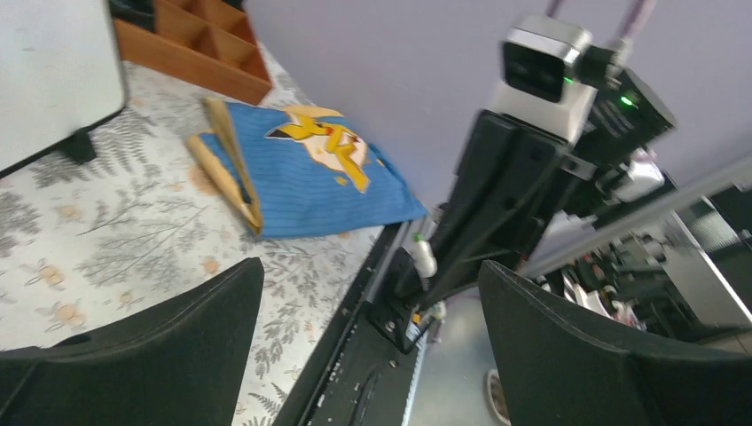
Query: Quick check: fingertips to the whiteboard at [61, 71], along the approach axis, how far?
Result: 21.4 cm.
Query: In the photo, does the whiteboard at [61, 71] appear to the left of the hand? Reply YES or NO.
Result: YES.
